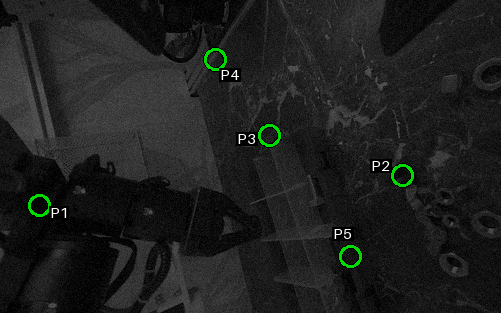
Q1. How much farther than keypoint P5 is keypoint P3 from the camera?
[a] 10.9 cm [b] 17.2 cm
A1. [b]

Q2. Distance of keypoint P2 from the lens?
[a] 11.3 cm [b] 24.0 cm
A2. [b]

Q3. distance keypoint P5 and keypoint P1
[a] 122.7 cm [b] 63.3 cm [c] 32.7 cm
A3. [c]

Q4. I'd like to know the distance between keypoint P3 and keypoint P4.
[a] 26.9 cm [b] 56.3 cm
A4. [a]

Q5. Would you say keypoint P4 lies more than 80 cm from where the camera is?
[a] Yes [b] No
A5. [b]

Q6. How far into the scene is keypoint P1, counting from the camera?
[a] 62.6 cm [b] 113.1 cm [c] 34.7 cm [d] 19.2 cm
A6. [d]

